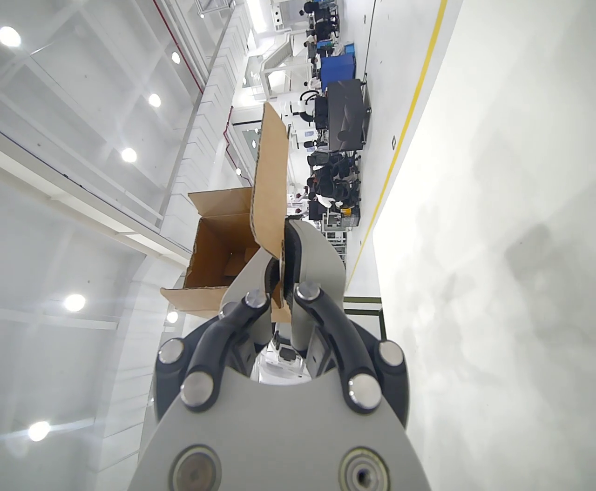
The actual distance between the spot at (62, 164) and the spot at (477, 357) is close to fifteen feet.
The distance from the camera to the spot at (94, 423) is ten feet.
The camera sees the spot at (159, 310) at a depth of thirteen feet.
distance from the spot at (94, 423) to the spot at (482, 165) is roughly sixteen feet
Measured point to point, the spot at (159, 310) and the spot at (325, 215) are eleven feet apart.
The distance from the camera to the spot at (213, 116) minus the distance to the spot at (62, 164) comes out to seven feet.
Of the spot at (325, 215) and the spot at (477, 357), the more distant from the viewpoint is the spot at (325, 215).
